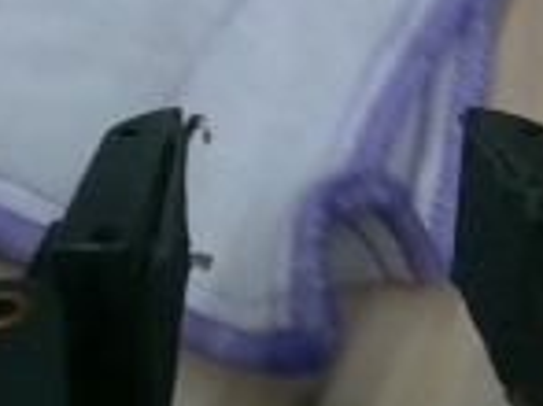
How far is the point at <496, 186> away from the point at <474, 94>?
A: 8.3 cm
B: 5.8 cm
Answer:
A
Please tell me the depth of the point at <175, 171> as seen from the camera.
A: 3.0 cm
B: 8.8 cm
C: 5.2 cm
Answer:
B
How far would I have to move to get from the point at <175, 171> to the point at <101, 49> in a straight line?
A: 1.8 cm
B: 4.0 cm
C: 8.8 cm
Answer:
C
Along the viewing direction, how far away is the point at <496, 186>?
A: 8.5 cm
B: 3.0 cm
C: 1.7 cm
D: 5.0 cm
Answer:
A
